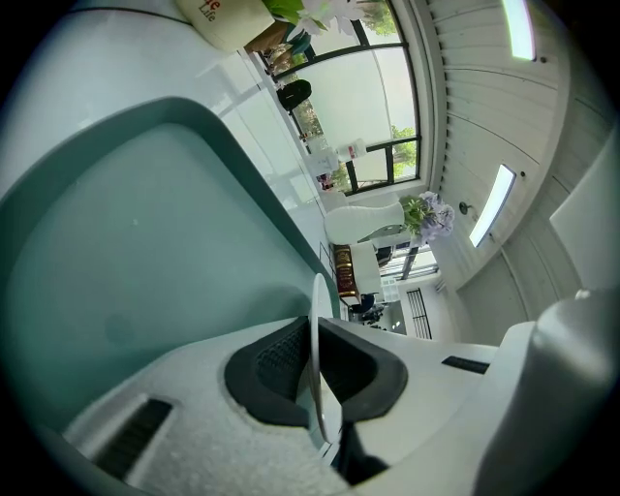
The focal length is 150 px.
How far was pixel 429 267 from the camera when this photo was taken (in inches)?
204.12

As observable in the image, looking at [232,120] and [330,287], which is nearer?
[232,120]

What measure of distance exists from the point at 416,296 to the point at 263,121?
708.5 centimetres

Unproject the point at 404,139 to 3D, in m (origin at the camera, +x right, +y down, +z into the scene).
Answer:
(1.801, -2.034, 2.123)

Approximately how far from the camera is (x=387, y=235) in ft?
10.703

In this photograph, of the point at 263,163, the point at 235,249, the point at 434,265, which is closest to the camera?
the point at 235,249

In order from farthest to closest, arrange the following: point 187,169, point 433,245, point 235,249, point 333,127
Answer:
point 433,245 > point 333,127 > point 235,249 > point 187,169

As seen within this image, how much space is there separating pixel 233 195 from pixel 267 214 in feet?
0.135

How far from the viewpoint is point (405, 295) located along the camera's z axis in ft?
17.459

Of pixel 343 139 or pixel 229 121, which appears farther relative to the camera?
pixel 343 139

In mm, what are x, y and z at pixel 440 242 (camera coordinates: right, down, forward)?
(3196, -75, 2881)

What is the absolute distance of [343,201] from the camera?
3.013ft

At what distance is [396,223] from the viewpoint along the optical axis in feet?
1.139

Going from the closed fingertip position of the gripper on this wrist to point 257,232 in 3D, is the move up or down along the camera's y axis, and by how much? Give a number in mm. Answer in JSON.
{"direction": "up", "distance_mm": 65}

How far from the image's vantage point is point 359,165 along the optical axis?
8.954 ft

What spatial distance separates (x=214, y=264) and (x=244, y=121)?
0.514 ft

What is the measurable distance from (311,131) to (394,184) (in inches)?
82.63

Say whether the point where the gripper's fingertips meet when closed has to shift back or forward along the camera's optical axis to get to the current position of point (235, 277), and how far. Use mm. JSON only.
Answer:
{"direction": "back", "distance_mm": 20}

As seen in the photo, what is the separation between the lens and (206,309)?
6.5cm

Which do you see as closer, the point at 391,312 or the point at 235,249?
the point at 235,249

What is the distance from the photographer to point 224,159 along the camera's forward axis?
0.296 ft

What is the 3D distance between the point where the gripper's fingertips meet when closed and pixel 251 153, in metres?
0.164

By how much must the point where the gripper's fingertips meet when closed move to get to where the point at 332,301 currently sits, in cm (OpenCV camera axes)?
(3.9, 6.1, 17.5)

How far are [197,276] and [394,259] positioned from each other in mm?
6151

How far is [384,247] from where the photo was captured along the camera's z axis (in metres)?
3.687

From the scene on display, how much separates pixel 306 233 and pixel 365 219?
191 mm

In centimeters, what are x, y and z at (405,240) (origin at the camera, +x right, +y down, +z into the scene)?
(285.4, -15.0, 390.9)
